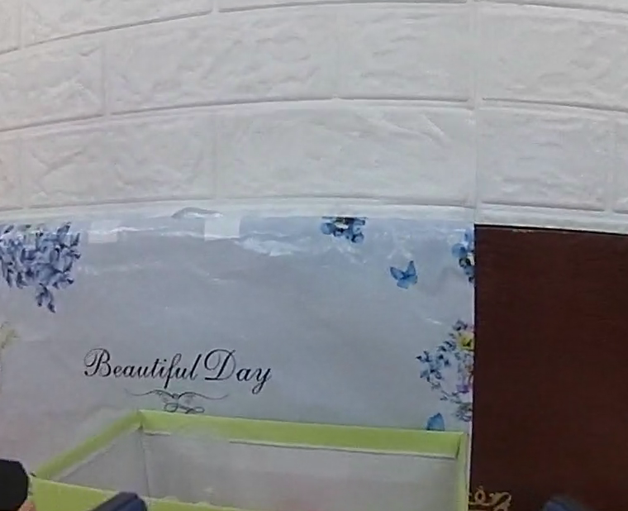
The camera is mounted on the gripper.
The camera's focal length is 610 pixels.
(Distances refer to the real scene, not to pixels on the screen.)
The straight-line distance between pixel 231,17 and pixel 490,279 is 11.1 inches.
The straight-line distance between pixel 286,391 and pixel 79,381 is 7.6 inches.
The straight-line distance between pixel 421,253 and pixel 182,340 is 7.9 inches.
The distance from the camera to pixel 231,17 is 18.1 inches.
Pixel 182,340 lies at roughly 19.0 inches from the camera.
